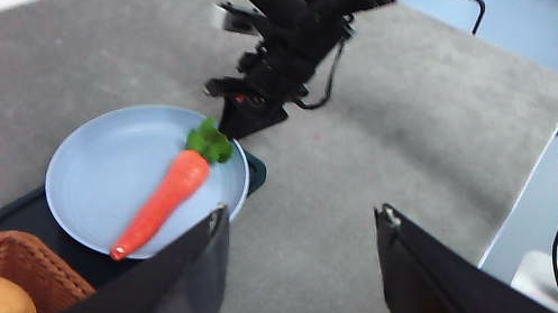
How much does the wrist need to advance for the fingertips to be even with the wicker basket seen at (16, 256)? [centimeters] 25.5 centimetres
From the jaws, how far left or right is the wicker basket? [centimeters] Left: 24.7 centimetres
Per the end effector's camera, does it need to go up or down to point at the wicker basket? Down
